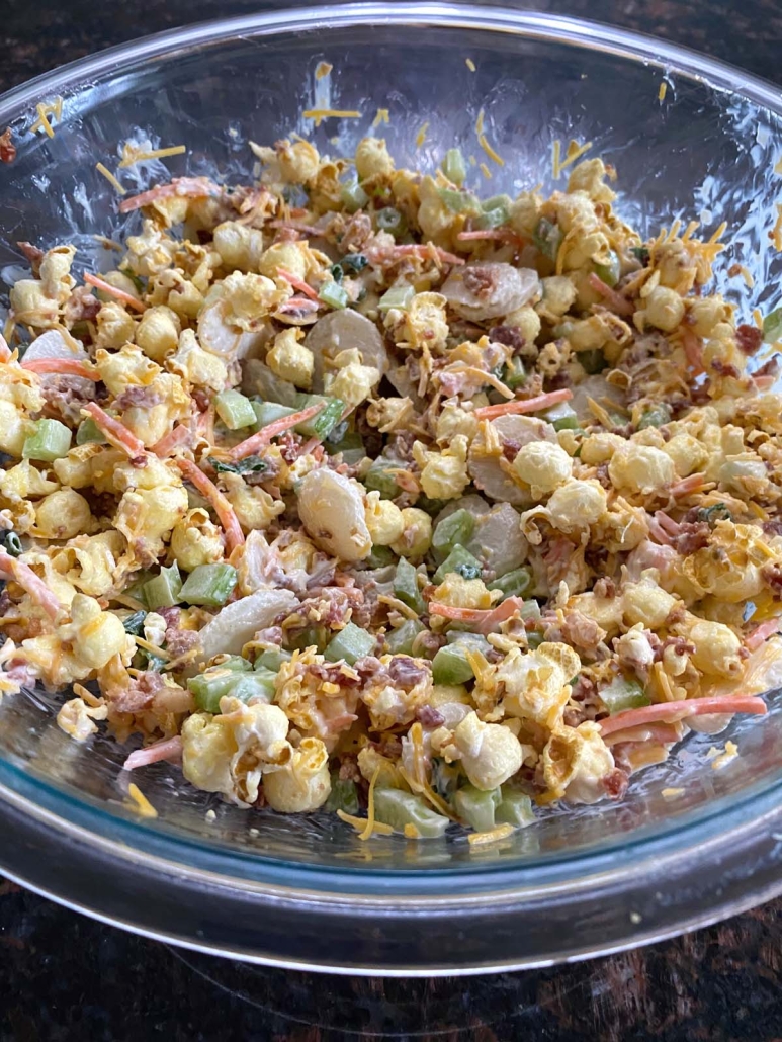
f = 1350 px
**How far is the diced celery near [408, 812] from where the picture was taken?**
~33.1 centimetres

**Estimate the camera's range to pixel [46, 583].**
~35.9 centimetres

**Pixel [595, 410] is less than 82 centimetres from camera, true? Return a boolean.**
true

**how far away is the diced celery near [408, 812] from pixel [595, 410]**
~15.7 centimetres

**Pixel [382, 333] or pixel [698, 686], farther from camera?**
pixel [382, 333]

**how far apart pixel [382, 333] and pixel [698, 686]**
~15.9 centimetres

